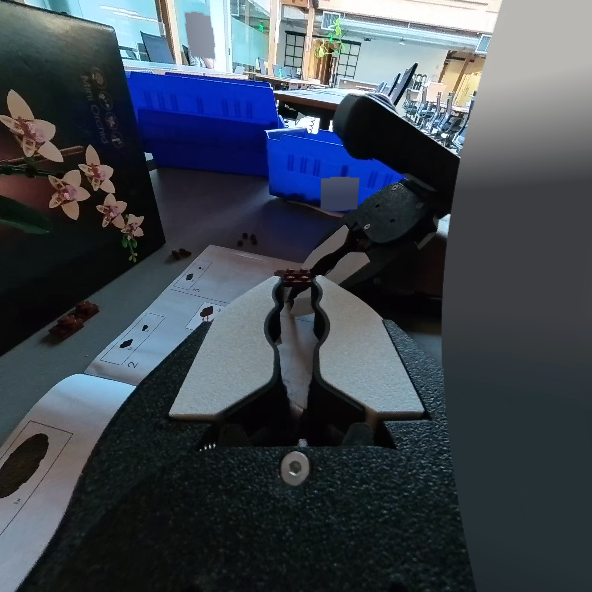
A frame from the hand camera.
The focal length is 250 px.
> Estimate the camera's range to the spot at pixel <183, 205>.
40.7 cm.
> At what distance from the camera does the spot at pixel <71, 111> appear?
17.8 cm.
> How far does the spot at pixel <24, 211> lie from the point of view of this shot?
16.8 cm.
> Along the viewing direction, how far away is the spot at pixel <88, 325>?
20.9 cm.
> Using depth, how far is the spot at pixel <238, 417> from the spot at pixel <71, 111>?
24.7 cm.
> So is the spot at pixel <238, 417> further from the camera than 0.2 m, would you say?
No.
